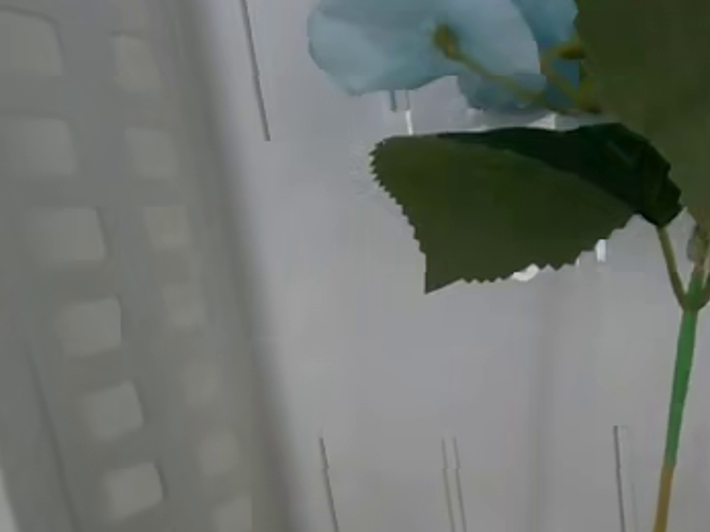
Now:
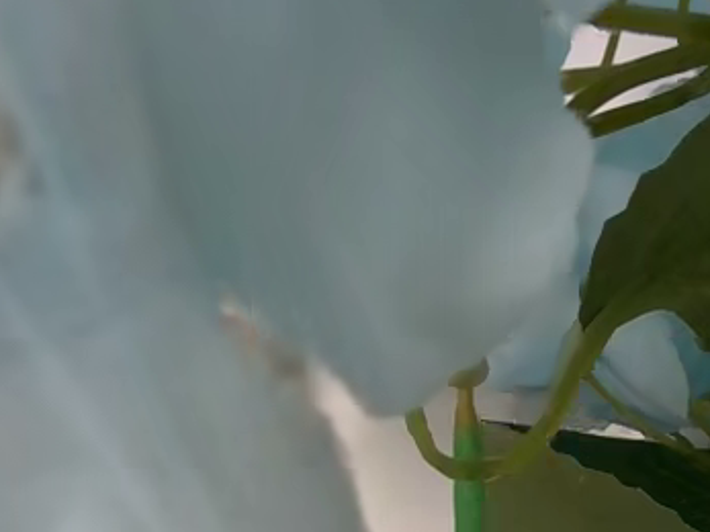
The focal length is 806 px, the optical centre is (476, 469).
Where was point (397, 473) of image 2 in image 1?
[327, 211]
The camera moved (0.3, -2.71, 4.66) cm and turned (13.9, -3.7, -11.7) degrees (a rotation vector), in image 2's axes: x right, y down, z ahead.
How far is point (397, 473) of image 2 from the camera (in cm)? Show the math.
In image 1: (327, 211)
Lens distortion: small
Without the rotation = (327, 211) rotated by (-13.9, 3.7, 11.7) degrees = (419, 397)
Disparity in y = 397 − 473 = -76 px
Pixels from centre = 397 − 469 = -72 px
Depth = (focal length × move down − pixels from centre × move ahead) ÷ disparity = (806 × (-2.71) − (-72) × 4.66) ÷ (-76) = (-2184.26 − (-335.52)) ÷ (-76) = -1848.74 ÷ (-76) = 24.3 cm
